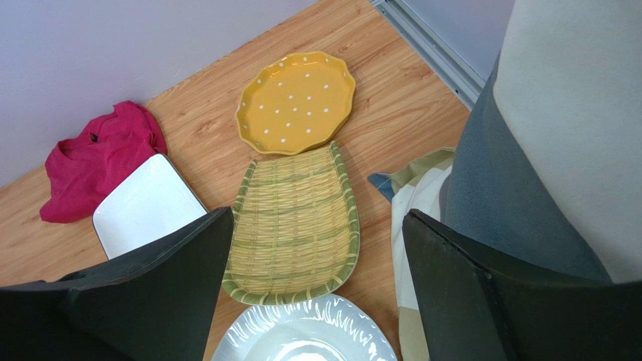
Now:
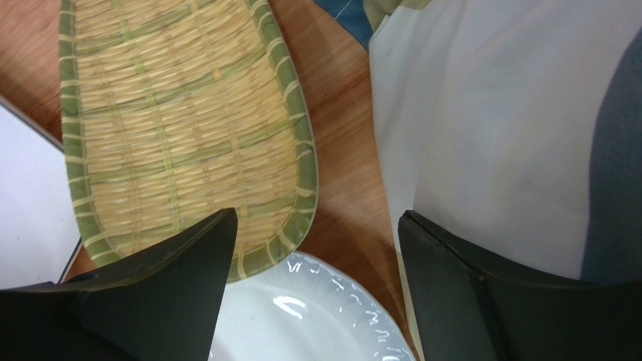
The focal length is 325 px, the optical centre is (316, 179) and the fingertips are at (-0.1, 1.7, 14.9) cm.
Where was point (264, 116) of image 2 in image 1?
[335, 224]
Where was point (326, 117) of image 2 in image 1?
[367, 234]
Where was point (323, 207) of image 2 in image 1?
[358, 285]
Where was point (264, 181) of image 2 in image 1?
[328, 256]
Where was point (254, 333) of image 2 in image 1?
out of view
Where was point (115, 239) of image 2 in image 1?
[236, 275]
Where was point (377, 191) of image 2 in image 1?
[391, 279]
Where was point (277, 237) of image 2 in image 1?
[331, 279]
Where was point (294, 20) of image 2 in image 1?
[357, 187]
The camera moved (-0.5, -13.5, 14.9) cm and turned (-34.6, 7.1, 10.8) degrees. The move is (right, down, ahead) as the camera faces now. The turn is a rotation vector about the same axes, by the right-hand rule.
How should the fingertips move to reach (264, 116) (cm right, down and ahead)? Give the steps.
Match in image 1: (335, 224)
Lens distortion: small
Without the rotation = (335, 224) rotated by (34.6, -7.1, -10.8) degrees = (282, 16)
Shift in y = 16 - 116 = -100 px
Pixels from centre = 16 - 179 = -163 px
Depth = (focal length · move down - pixels from centre · move ahead) / shift = (325 · (-13.5) - (-163) · 14.9) / (-100) = (-4387.5 - (-2428.7)) / (-100) = -1958.8 / (-100) = 19.6 cm
Right of the camera = (x - centre x) · depth / focal length = (264 - 316) · 19.6 / 325 = -3.1 cm
Down from the camera = (y - centre y) · depth / focal length = (116 - 179) · 19.6 / 325 = -3.8 cm
Offset = (right, down, depth) - fingertips = (-3.1, -3.8, 19.6) - (-0.1, 1.7, 14.9) = (-3.0, -5.5, 4.7) cm
Between the fingers? no
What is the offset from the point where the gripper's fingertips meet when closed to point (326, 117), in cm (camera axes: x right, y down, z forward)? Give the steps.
Match in image 1: (367, 234)
Lens distortion: small
Without the rotation = (367, 234) rotated by (34.6, -7.1, -10.8) degrees = (318, 21)
Shift in y = 21 - 117 = -96 px
Pixels from centre = 21 - 179 = -158 px
Depth = (focal length · move down - pixels from centre · move ahead) / shift = (325 · (-13.5) - (-158) · 14.9) / (-96) = (-4387.5 - (-2354.2)) / (-96) = -2033.3 / (-96) = 21.2 cm
Right of the camera = (x - centre x) · depth / focal length = (326 - 316) · 21.2 / 325 = 0.7 cm
Down from the camera = (y - centre y) · depth / focal length = (117 - 179) · 21.2 / 325 = -4.0 cm
Offset = (right, down, depth) - fingertips = (0.7, -4.0, 21.2) - (-0.1, 1.7, 14.9) = (0.8, -5.7, 6.3) cm
Between the fingers? no
